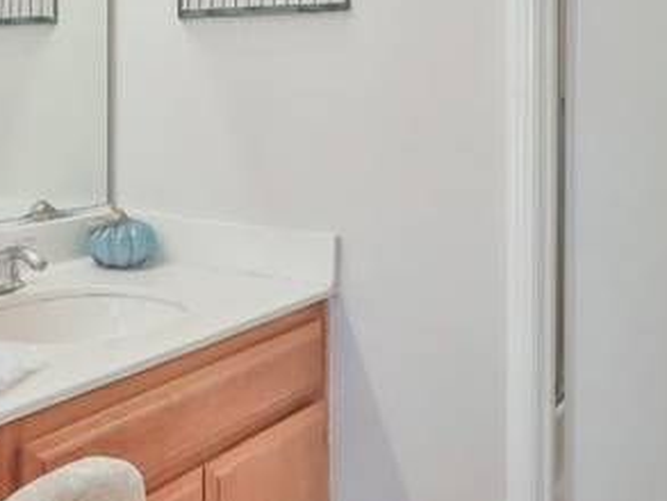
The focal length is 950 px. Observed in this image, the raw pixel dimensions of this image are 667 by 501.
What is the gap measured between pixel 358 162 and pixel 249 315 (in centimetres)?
42

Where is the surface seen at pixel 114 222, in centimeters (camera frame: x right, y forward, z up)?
(-49, 208, 6)

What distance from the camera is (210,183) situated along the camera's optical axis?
208 cm

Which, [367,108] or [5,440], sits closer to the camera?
[5,440]

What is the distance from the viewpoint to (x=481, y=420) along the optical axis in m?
1.90

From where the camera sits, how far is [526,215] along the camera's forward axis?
1.80 metres

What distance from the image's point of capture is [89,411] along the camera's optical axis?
1.32 meters

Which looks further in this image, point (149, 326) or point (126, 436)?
point (149, 326)

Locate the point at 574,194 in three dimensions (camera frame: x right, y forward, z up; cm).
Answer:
(44, 193, 11)

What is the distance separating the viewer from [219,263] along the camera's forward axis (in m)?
2.07

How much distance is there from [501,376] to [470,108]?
497 millimetres

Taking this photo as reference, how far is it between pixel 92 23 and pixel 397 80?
73cm

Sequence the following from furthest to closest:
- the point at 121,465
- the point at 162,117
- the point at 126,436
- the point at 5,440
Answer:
the point at 162,117, the point at 126,436, the point at 5,440, the point at 121,465

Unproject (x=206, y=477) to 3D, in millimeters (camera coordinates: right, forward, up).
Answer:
(-215, 1587, -370)

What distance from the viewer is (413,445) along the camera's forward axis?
196 centimetres

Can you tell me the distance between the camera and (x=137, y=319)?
1.82m

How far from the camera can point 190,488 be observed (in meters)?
1.55

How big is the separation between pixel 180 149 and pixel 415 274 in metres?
0.59

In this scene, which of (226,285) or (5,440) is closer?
(5,440)

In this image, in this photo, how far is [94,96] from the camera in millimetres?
2125

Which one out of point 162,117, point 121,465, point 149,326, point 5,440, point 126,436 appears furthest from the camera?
point 162,117

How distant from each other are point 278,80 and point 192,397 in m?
0.75

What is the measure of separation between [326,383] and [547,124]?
666mm
